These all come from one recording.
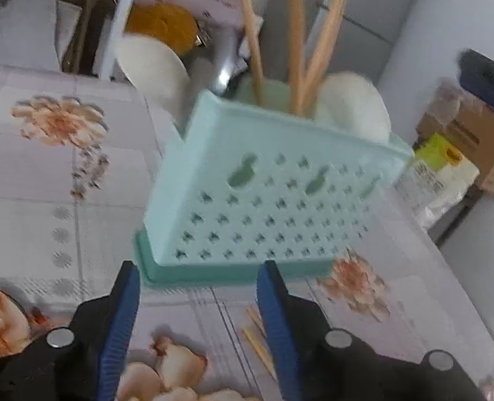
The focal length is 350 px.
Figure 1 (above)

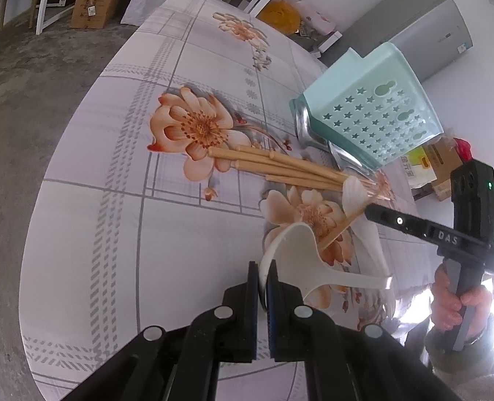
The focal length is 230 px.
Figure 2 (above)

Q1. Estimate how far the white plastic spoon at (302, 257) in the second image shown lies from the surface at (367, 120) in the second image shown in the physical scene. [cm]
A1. 18.5 cm

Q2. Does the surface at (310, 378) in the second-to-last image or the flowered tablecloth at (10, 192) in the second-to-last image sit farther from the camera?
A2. the flowered tablecloth at (10, 192) in the second-to-last image

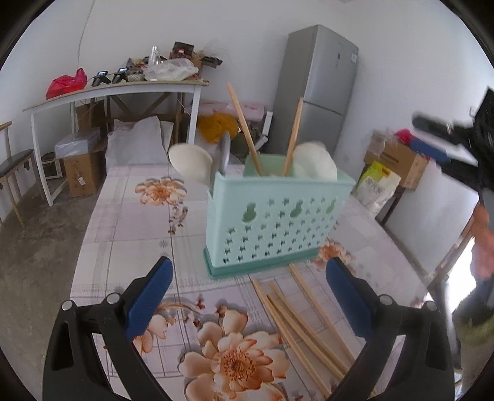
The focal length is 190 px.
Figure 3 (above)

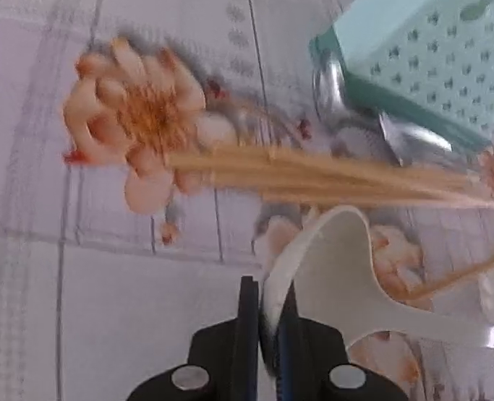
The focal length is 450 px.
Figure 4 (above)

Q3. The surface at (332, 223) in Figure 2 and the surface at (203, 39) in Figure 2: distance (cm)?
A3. 26.6 cm

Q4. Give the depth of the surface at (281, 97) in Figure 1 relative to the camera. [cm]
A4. 24.9 cm

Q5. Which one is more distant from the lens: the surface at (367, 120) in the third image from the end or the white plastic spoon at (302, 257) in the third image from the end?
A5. the surface at (367, 120) in the third image from the end

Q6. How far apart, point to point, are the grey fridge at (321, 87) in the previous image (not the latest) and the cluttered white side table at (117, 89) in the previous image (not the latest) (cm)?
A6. 166.2 cm

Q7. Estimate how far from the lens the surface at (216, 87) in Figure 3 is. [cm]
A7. 173.4 cm

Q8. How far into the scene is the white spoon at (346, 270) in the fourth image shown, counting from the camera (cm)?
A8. 15.9 cm

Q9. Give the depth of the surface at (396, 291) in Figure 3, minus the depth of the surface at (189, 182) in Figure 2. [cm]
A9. 11.0 cm

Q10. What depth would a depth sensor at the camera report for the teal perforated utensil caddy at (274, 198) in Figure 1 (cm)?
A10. 22.5 cm

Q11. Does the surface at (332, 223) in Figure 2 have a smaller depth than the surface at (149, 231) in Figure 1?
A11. yes

